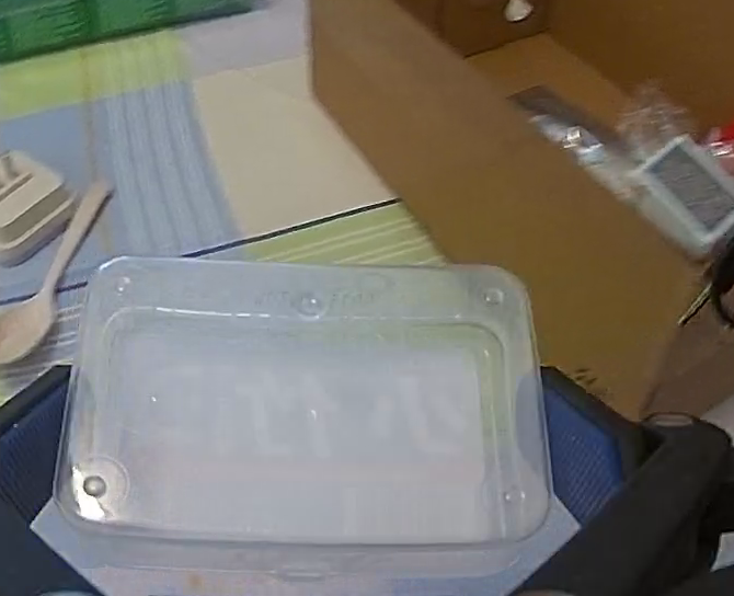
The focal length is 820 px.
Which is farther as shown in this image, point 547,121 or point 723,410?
point 547,121

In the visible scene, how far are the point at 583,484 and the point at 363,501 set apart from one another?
0.034 metres

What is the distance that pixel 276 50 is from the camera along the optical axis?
1.935 feet

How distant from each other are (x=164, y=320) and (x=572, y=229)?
8.88 inches

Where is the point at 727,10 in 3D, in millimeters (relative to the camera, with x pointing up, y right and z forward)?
(167, 223, 441)

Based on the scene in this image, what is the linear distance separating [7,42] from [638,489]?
0.602 metres

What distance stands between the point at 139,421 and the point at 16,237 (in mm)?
347

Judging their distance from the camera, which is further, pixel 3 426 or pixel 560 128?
pixel 560 128

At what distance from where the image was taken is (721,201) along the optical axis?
0.264 m

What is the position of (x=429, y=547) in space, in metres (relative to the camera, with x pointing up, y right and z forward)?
(-0.039, 0.010, 0.122)

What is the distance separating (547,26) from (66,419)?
56.9cm

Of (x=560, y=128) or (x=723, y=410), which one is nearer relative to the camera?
(x=723, y=410)

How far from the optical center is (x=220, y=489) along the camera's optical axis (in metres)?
0.124

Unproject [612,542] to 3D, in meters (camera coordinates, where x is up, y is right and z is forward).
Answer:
(-0.025, 0.024, 0.076)

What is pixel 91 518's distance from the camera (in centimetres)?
11.8

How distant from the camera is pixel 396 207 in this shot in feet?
1.580

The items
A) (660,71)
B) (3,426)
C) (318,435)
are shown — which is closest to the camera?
(3,426)

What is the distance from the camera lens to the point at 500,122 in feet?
1.119

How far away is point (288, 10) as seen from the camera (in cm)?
63.4

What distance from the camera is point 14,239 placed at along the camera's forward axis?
43.0cm

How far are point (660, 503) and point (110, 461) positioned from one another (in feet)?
0.269

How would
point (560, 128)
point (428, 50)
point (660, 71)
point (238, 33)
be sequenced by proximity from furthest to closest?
point (238, 33), point (660, 71), point (560, 128), point (428, 50)

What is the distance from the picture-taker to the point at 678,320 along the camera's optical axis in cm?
28.5
